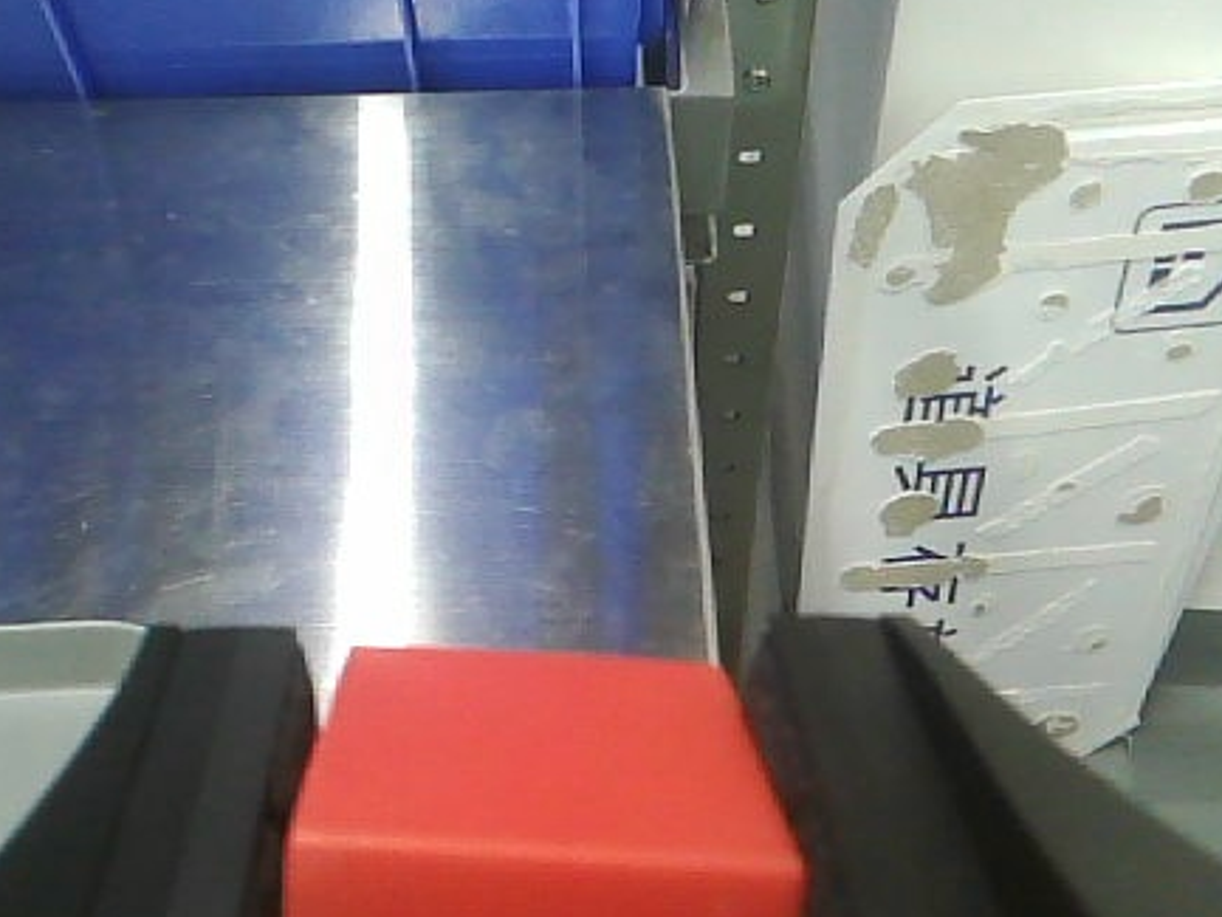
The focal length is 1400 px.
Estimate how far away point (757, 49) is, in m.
0.701
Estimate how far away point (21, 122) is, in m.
0.561
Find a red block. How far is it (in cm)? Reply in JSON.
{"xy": [548, 867], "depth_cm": 8.6}
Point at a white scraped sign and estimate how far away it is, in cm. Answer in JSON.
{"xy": [1076, 286], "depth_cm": 88.6}
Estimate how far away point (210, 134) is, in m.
0.550
